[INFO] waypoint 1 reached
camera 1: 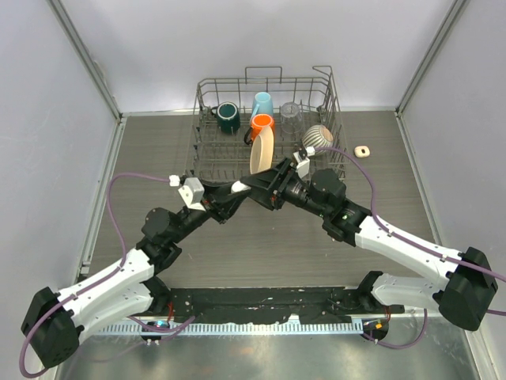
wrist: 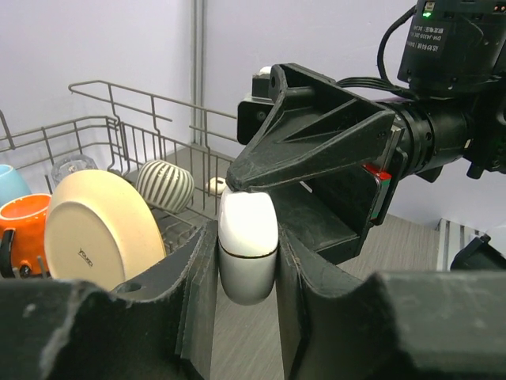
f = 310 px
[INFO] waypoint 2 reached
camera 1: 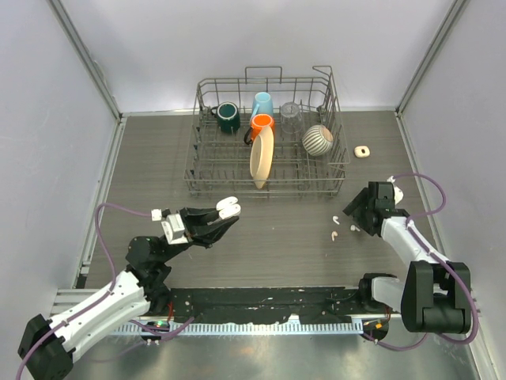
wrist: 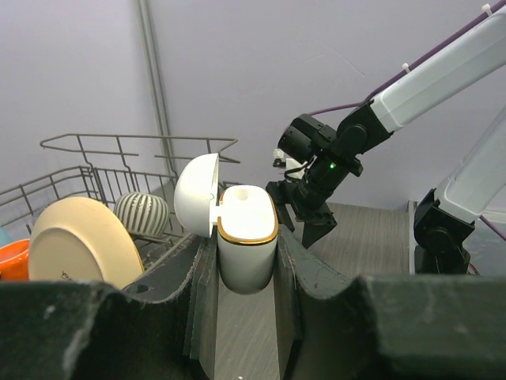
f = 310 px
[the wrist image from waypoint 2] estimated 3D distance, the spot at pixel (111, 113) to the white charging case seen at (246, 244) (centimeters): 82.0
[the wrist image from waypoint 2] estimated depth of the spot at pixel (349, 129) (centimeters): 43.2
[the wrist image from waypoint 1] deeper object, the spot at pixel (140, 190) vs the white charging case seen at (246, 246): spot at pixel (140, 190)
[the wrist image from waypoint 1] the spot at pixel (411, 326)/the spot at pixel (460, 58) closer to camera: spot at pixel (411, 326)
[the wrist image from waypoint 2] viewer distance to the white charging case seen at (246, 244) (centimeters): 10.6
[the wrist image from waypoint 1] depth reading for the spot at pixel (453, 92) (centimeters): 20.1
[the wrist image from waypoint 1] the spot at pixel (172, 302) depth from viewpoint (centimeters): 6.0
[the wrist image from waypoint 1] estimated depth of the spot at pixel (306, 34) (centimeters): 70.7
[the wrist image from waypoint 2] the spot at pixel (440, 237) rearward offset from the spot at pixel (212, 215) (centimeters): 31.2
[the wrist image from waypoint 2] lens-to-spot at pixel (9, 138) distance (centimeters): 59.7
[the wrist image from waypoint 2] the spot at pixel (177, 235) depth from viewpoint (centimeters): 69.2
